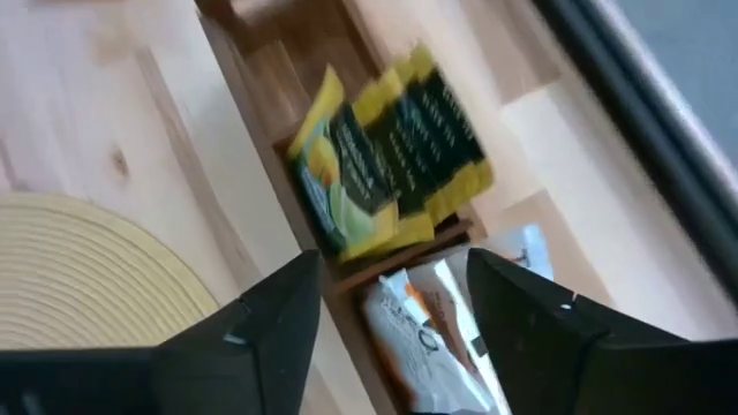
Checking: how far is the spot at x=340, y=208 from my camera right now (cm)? around 16.7 cm
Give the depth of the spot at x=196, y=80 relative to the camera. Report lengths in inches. around 9.5 in
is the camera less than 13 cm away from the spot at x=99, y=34 no
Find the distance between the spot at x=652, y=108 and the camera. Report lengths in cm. around 19.9 cm
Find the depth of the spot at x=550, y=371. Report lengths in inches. around 2.7 in
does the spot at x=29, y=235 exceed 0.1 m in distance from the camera yes
